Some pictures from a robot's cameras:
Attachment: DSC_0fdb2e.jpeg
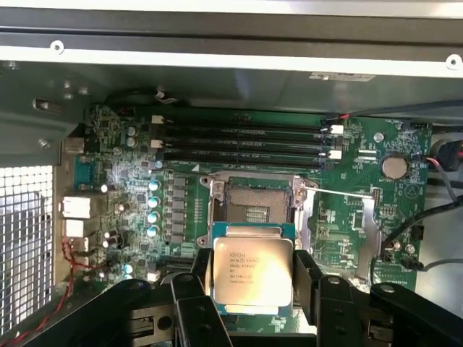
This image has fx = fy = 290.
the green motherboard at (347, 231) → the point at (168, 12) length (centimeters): 22.5
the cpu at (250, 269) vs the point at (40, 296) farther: point at (40, 296)
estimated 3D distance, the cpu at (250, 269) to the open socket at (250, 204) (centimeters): 11.3
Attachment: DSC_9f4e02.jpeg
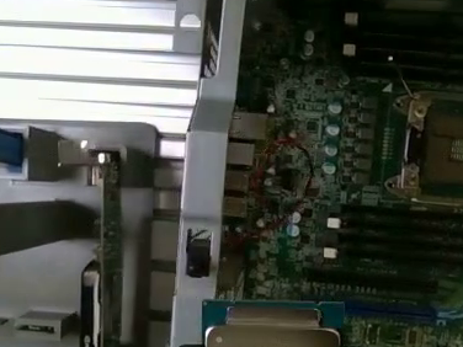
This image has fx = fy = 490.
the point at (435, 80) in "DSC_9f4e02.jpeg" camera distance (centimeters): 34.2
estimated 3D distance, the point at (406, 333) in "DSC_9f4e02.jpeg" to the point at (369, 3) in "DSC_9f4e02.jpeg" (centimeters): 23.4
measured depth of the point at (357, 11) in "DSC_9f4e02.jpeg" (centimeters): 35.0
